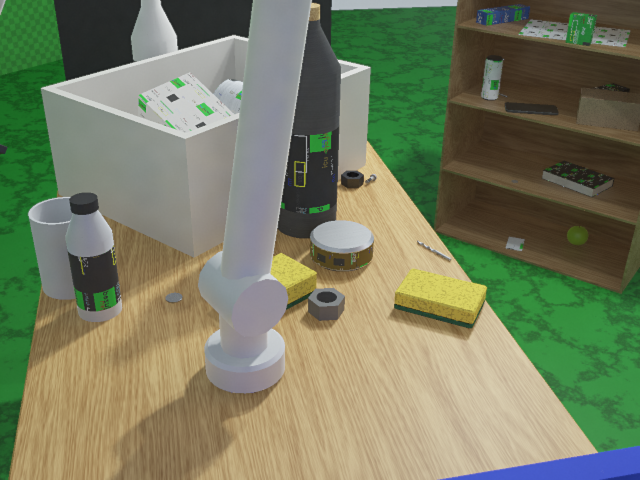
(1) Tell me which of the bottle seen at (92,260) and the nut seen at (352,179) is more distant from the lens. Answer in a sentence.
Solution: The nut is farther.
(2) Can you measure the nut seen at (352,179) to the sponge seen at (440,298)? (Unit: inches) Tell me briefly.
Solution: Looks like 14.2in.
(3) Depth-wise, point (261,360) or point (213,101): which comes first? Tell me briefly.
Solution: Going with point (261,360).
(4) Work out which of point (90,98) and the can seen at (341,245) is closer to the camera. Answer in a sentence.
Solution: The can seen at (341,245) is in front.
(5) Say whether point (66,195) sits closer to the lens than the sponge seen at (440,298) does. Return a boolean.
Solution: False
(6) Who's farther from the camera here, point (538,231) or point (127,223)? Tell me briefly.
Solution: point (538,231)
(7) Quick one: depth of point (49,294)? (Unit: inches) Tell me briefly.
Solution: About 36.3in.
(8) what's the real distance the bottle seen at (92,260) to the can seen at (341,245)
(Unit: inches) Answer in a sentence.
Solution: It's about 12.3in.
